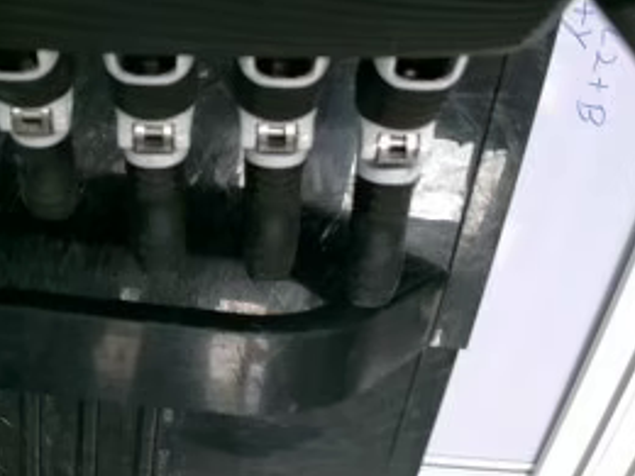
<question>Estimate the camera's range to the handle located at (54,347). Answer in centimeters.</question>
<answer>It's 22.4 cm away.</answer>
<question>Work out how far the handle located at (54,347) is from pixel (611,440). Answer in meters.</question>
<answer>Around 0.703 m.</answer>
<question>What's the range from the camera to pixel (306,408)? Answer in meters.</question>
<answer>It's about 0.235 m away.</answer>
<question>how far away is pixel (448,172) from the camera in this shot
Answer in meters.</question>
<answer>That's 0.220 m.</answer>
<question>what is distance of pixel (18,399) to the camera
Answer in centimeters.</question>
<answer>Looks like 24.8 cm.</answer>
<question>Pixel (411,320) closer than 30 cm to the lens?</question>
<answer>yes</answer>
